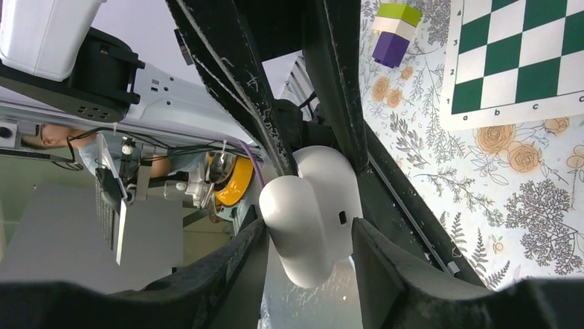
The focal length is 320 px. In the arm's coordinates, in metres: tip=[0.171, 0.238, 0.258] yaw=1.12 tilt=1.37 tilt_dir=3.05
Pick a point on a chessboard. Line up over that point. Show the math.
Chessboard: at (535, 62)
Where the gripper would land: (569, 245)
Error right in the image ≈ 0.008 m (measured parallel to the ground, though from here the point appears left of the landing spot)
Error up in the image ≈ 0.175 m
Image right, in the arm's axes = (cos(yaw), sin(yaw)) = (cos(1.12), sin(1.12)) = (0.436, 0.900)
Image up, in the arm's axes = (-sin(yaw), cos(yaw)) = (-0.900, 0.436)
Move = error right × image right + error up × image up = 0.008 × (0.436, 0.900) + 0.175 × (-0.900, 0.436) = (-0.154, 0.083) m
Goal = tip + move = (0.171, 0.238) + (-0.154, 0.083) = (0.017, 0.321) m
Length of the move = √((-0.154)² + 0.083²) = 0.175 m
Lined up before the move (within 0.02 m)? 0.175 ≥ 0.02, so no
